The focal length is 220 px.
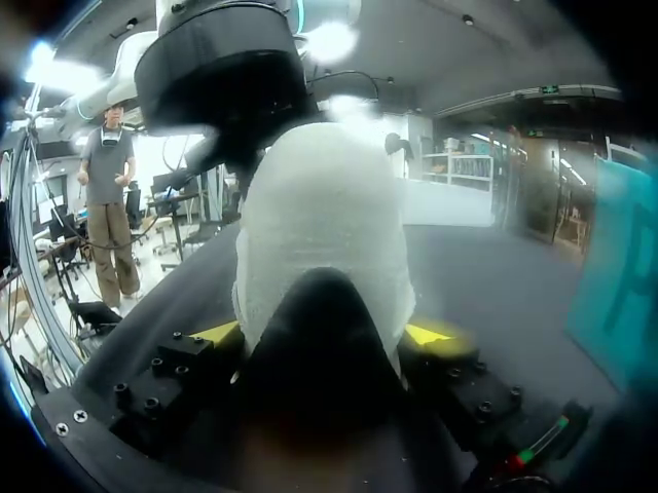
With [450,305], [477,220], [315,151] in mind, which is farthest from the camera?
[477,220]

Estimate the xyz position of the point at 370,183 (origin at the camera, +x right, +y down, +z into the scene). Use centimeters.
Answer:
(1.7, -2.3, 7.2)

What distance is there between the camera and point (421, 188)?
431 mm

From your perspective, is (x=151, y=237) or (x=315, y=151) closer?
(x=315, y=151)

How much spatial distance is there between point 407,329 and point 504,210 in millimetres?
3772

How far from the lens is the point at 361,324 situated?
0.220 ft

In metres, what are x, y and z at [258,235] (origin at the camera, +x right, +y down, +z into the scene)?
(-0.022, -0.005, 0.074)

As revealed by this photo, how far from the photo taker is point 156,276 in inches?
68.89

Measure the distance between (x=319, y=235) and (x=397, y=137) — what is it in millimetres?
5186

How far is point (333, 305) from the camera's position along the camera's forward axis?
0.068m

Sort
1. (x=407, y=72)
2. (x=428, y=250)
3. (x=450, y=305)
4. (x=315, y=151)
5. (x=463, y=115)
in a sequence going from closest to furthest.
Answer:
(x=315, y=151) → (x=450, y=305) → (x=428, y=250) → (x=407, y=72) → (x=463, y=115)

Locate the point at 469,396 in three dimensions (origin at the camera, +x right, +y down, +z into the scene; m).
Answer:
(0.044, 0.044, 0.042)

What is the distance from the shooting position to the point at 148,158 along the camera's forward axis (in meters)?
3.211

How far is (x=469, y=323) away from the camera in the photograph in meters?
0.136

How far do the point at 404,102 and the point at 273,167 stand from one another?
5.598 m

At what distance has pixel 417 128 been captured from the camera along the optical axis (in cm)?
428.7

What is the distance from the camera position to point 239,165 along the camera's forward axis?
123 mm

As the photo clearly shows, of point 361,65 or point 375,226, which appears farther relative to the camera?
point 361,65

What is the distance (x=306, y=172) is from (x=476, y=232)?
0.496 meters

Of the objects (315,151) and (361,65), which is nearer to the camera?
(315,151)

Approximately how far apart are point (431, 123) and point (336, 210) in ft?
19.096

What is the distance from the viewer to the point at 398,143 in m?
4.292

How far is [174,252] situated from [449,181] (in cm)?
482.3
